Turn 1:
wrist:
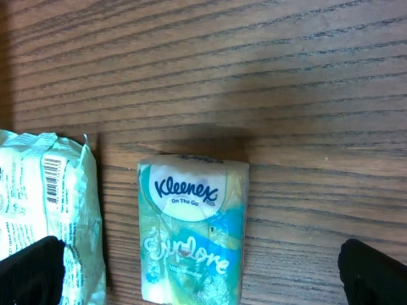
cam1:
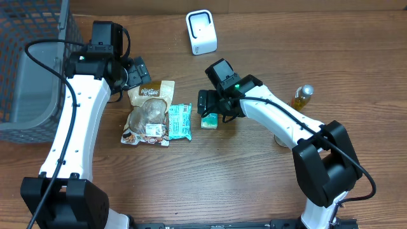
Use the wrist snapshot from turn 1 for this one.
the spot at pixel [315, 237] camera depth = 14.2 cm
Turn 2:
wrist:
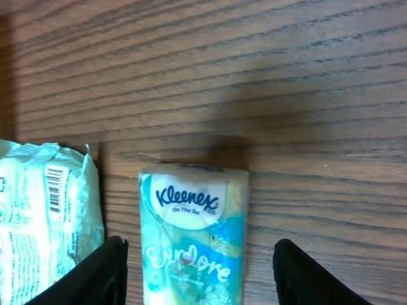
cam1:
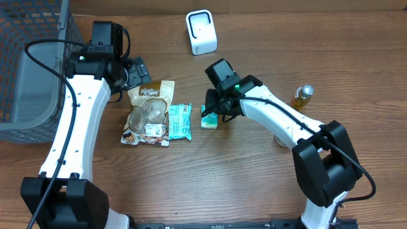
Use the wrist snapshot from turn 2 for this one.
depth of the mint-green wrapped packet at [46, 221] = 15.8 cm
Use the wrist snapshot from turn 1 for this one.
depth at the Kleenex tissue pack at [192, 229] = 12.5 cm
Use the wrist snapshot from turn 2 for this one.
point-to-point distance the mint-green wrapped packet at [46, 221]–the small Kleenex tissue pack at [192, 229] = 9.2 cm
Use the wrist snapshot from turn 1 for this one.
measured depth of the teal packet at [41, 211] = 15.7 cm
